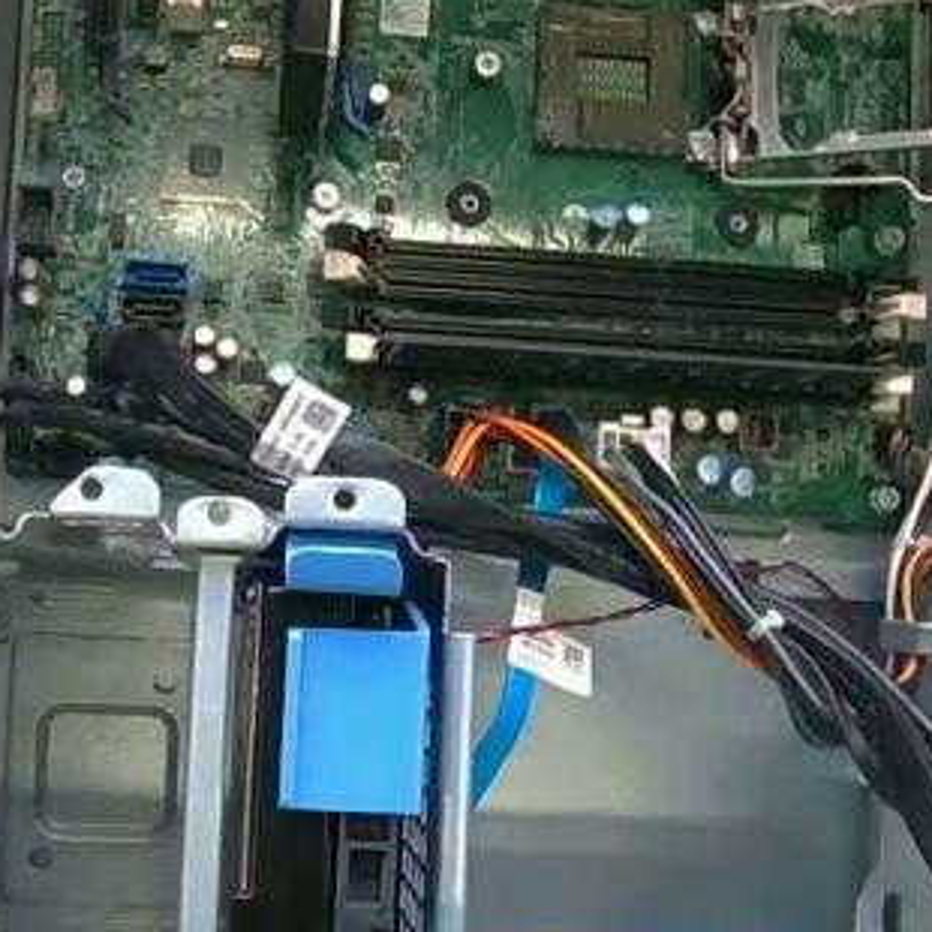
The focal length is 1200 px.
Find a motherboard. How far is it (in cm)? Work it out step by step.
Position in the image: (377, 85)
Edges: (22, 165), (885, 165)
Span in pixels = 885 - 22 = 863 px
Actual span: about 23.1 cm
Depth = focal length * actual span / span in pixels = 1200 * 23.1 / 863 = 32.1 cm
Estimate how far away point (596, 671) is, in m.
0.336
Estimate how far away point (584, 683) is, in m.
0.274
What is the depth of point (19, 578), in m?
0.321
